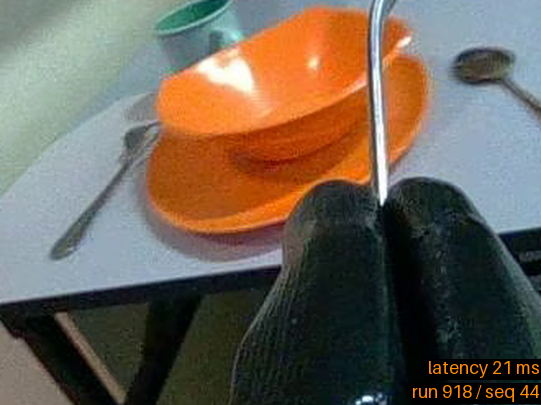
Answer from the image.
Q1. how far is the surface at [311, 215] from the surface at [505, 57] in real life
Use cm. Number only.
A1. 42.9

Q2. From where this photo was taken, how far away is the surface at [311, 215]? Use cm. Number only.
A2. 8.6

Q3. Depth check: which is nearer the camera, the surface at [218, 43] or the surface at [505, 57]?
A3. surface at [505, 57]

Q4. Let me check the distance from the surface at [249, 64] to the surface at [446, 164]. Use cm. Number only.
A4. 18.9

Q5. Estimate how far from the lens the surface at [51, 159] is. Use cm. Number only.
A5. 62.6

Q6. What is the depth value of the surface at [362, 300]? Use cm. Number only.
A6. 6.6

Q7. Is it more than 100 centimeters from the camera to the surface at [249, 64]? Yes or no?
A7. No

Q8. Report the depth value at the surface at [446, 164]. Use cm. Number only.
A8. 39.4

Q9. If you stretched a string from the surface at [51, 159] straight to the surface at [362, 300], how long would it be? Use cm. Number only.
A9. 60.0

